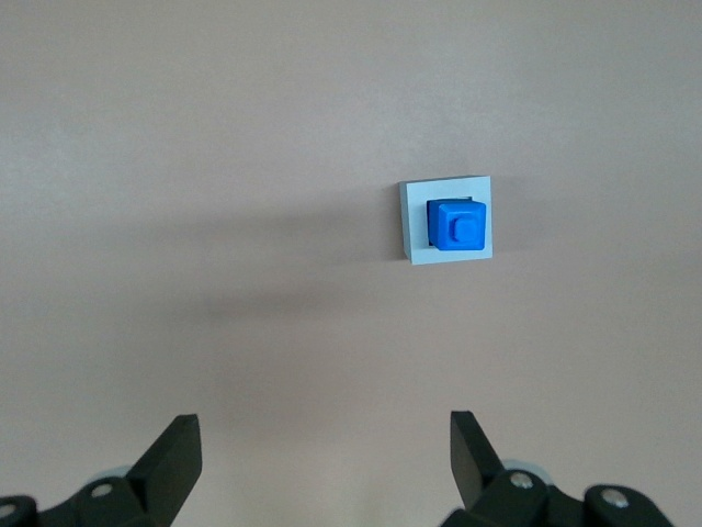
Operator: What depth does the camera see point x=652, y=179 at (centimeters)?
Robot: 53.0 cm
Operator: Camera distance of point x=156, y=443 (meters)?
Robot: 0.165 m
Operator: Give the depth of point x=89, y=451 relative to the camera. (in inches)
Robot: 24.0 in
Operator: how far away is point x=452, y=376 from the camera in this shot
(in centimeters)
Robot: 58.7 cm
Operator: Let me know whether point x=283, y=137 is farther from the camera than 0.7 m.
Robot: No
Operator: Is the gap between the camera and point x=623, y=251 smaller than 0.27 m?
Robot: No
